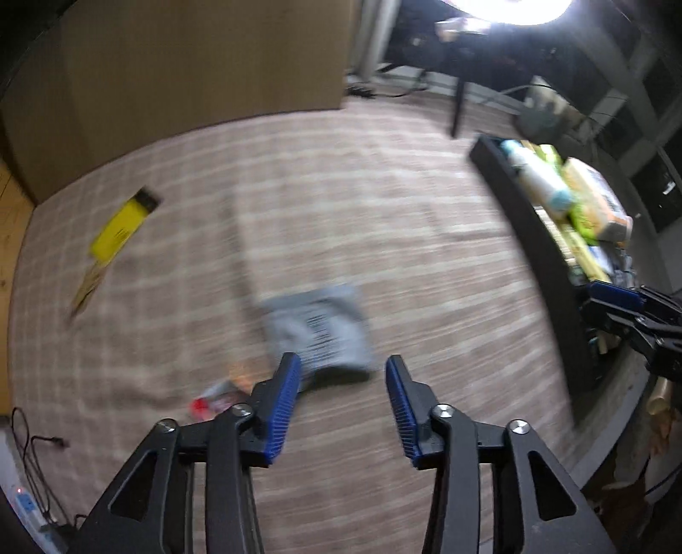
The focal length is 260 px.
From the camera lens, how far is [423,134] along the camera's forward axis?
0.324 m

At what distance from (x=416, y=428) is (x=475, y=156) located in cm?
37.8

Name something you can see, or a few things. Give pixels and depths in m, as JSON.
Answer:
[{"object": "table", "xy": [383, 191], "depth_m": 0.269}, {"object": "grey pouch", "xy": [319, 328], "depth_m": 0.208}, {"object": "black bin", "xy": [532, 238], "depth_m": 0.263}]

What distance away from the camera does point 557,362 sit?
0.767 feet

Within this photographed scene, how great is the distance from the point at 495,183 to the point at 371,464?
0.364 meters

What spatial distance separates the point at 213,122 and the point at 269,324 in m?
0.277

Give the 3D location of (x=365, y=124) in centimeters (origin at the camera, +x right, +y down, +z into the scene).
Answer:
(3.4, -22.5, 31.1)

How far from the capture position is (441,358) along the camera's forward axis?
21.5 cm

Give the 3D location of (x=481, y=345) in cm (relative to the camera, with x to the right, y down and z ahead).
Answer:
(13.6, 5.5, 22.6)

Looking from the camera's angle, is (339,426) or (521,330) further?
(521,330)

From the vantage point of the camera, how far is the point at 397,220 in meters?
0.258

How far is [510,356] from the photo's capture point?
22.6cm

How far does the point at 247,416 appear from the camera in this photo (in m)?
0.072

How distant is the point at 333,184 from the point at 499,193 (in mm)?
229

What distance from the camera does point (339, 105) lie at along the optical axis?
30.2 centimetres

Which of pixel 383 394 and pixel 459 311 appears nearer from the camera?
pixel 383 394

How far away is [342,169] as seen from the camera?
0.890 feet

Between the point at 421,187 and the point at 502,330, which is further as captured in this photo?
the point at 421,187
